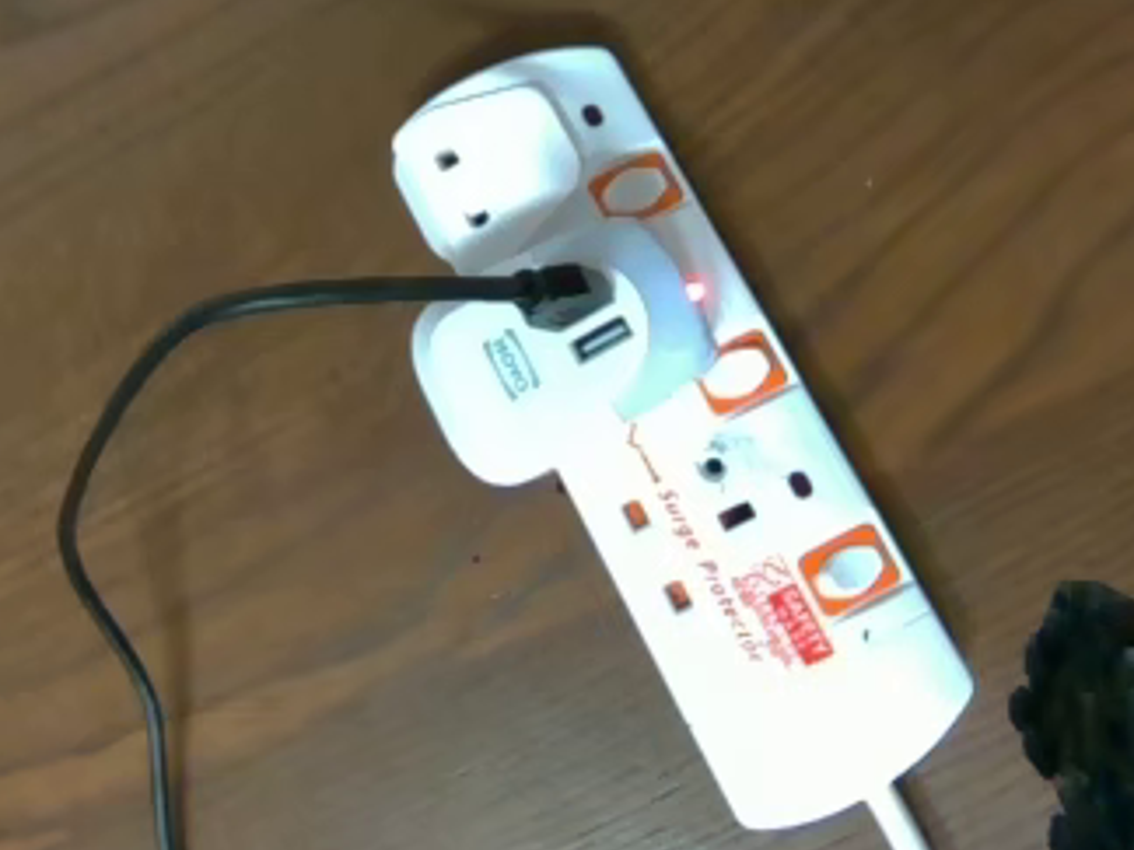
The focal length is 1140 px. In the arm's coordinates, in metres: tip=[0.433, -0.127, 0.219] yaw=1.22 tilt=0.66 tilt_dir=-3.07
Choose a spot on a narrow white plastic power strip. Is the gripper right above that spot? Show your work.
Narrow white plastic power strip: pixel (764, 578)
Where the gripper would land: (661, 573)
Error right in the image ≈ 0.025 m
Error up in the image ≈ -0.001 m
Image right, in the arm's axes = (cos(yaw), sin(yaw)) = (cos(1.22), sin(1.22)) = (0.344, 0.939)
Image up, in the arm's axes = (-sin(yaw), cos(yaw)) = (-0.939, 0.344)
Move = error right × image right + error up × image up = 0.025 × (0.344, 0.939) + (-0.001) × (-0.939, 0.344) = (0.010, 0.023) m
New position = tip + move = (0.433, -0.127) + (0.010, 0.023) = (0.443, -0.104) m
Distance to move = √(0.010² + 0.023²) = 0.025 m
Lined up (within 0.02 m)? 0.025 ≥ 0.02, so no
